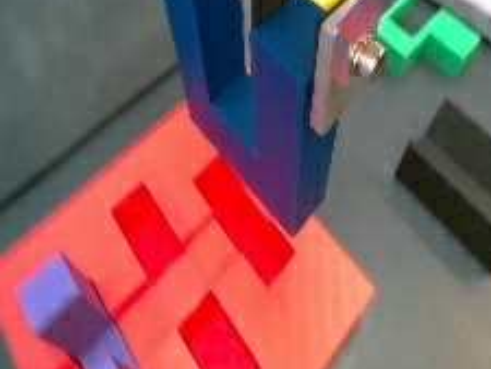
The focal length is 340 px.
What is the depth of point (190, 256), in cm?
30.0
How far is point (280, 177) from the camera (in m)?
0.191
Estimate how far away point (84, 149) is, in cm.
40.1
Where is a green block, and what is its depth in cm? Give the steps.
Location: (446, 40)
Endpoints: (399, 75), (446, 9)
Size in the image = √((446 - 399)² + (75 - 9)²) = 81 px
True size ≈ 10.3 cm
Depth = focal length × true size / size in the image = 340 × 10.3 / 81 = 43.2 cm
